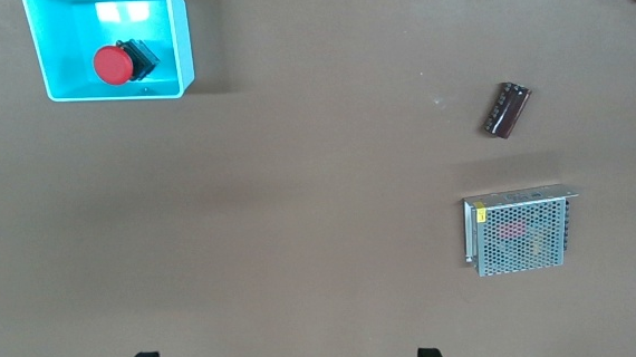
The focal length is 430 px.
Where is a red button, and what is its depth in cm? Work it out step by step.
Pixel: (111, 63)
Edge pixels: (94, 65), (132, 65)
Span in pixels = 132 - 94 = 38 px
Physical span ~ 3.7 cm
Depth = focal length * physical span / span in pixels = 430 * 3.7 / 38 = 41.9 cm
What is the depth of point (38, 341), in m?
0.66
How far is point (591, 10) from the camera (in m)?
0.48
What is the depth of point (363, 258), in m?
0.59
